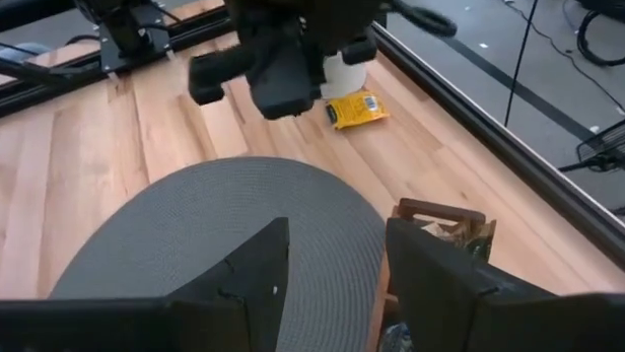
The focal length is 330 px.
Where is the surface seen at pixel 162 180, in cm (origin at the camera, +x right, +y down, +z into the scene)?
(-19.2, 0.5, 42.0)

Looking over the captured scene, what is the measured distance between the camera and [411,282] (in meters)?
0.087

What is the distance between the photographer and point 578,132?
137.7 cm

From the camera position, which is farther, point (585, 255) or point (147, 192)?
point (147, 192)

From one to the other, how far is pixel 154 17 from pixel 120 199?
38.6 cm

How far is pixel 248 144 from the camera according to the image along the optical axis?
1.442ft

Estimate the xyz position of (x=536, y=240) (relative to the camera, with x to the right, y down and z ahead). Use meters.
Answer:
(0.214, 0.062, 0.313)

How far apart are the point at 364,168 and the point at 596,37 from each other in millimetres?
1983

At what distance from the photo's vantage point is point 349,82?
454 mm

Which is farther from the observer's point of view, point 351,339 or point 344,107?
point 344,107

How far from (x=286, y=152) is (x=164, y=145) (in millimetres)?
180

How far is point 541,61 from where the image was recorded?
1663mm

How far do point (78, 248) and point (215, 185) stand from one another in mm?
172

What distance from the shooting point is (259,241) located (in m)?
0.083

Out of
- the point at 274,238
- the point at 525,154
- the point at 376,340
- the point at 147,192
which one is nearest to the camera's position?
the point at 274,238

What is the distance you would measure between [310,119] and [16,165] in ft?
1.448

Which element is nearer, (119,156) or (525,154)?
(525,154)

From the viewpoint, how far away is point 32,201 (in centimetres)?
43.2

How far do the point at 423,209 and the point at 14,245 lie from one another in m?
0.474

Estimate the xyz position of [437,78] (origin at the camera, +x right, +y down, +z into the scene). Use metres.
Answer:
(0.169, -0.131, 0.442)

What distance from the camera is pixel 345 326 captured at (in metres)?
0.291

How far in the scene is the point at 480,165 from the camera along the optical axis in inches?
14.63

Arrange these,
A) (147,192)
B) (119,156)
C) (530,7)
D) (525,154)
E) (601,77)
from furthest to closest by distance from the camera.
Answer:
(530,7), (601,77), (119,156), (147,192), (525,154)
